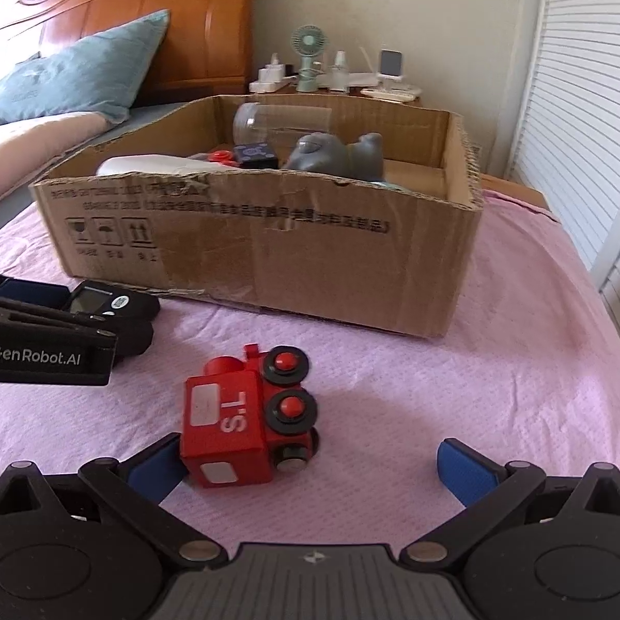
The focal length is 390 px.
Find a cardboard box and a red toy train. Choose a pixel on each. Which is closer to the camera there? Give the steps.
Cardboard box: pixel (340, 248), depth: about 16.2 cm
Red toy train: pixel (250, 416), depth: about 13.0 cm
Compare the depths: 13.0 < 16.2
Closer to the camera: red toy train
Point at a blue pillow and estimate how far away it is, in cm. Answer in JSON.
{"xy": [98, 74], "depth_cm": 71.0}
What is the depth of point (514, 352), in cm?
19.0
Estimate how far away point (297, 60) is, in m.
0.951
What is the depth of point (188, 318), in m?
0.203
